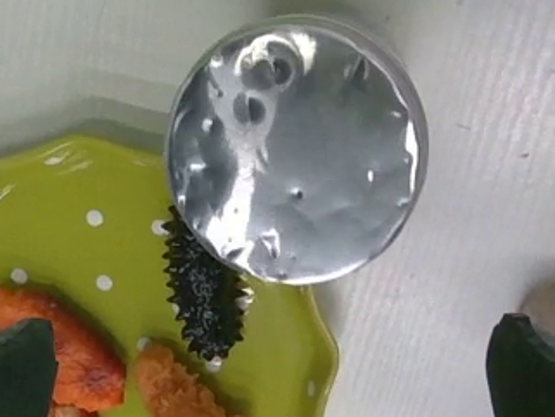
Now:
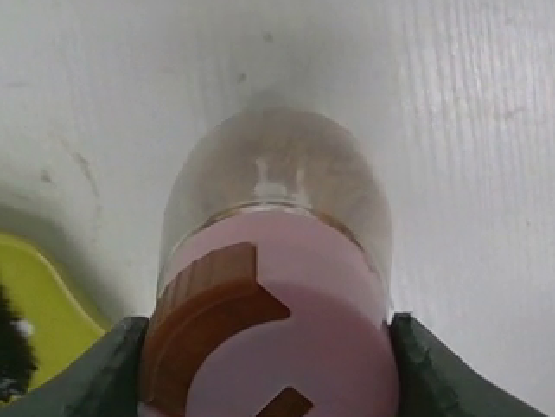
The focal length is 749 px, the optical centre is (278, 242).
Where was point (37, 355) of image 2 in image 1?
[245, 328]
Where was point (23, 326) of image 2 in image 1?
[244, 301]
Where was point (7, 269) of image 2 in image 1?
hidden
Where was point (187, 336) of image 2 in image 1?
moved
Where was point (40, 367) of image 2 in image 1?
[244, 338]
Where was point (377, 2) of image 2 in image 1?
out of view
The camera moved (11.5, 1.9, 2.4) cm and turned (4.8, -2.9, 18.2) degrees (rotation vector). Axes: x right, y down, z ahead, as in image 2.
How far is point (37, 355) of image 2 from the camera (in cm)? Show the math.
Same point in image 1: (245, 328)
Lens distortion: small
With the camera's turn undone = (245, 328) rotated by (-4.8, 2.9, -18.2) degrees = (321, 391)
Shift in x = 321 - 37 = 284 px
Pixels from centre = 321 - 278 = 43 px
Depth = (focal length × move right - pixels from centre × move ahead) / shift = (749 × 11.5 - 43 × 2.4) / 284 = (8613.5 - 103.2) / 284 = 8510.3 / 284 = 30.0 cm
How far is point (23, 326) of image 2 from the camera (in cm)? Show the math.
Same point in image 1: (244, 301)
Lens distortion: small
With the camera's turn undone = (244, 301) rotated by (-4.8, 2.9, -18.2) degrees = (311, 365)
Shift in x = 311 - 23 = 288 px
Pixels from centre = 311 - 278 = 33 px
Depth = (focal length × move right - pixels from centre × move ahead) / shift = (749 × 11.5 - 33 × 2.4) / 288 = (8613.5 - 79.2) / 288 = 8534.3 / 288 = 29.6 cm
